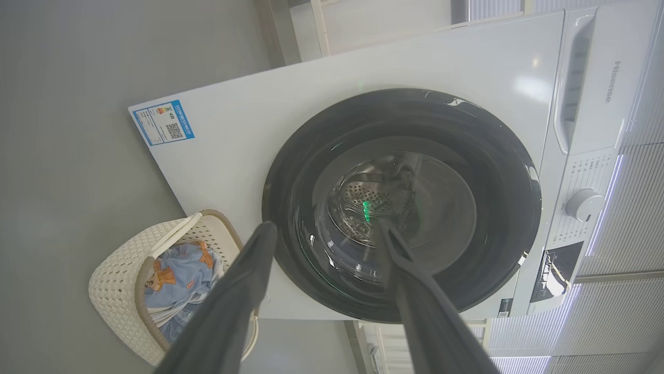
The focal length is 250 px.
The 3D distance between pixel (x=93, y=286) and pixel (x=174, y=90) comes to 17 inches.
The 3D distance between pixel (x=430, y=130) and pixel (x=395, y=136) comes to 2 inches.
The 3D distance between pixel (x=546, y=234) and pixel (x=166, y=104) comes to 28 inches.
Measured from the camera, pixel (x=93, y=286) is 14 inches away.
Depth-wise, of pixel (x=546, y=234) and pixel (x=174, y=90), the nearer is pixel (x=546, y=234).
